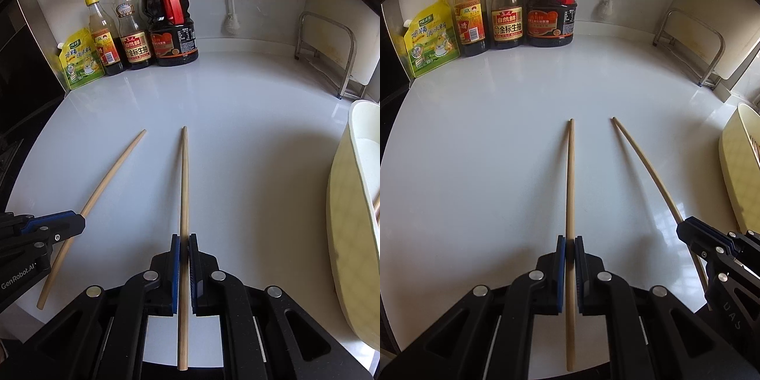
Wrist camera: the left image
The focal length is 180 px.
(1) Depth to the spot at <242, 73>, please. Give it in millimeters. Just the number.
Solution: 289
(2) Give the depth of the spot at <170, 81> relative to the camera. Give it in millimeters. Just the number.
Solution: 294
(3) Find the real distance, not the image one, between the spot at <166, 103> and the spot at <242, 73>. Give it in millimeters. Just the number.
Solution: 172
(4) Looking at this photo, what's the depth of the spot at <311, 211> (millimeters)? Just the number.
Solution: 146
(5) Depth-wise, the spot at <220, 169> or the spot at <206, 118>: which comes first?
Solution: spot at <220, 169>
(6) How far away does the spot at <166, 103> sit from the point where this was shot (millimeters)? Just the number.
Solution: 255
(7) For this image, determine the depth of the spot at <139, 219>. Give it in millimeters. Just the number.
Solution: 165
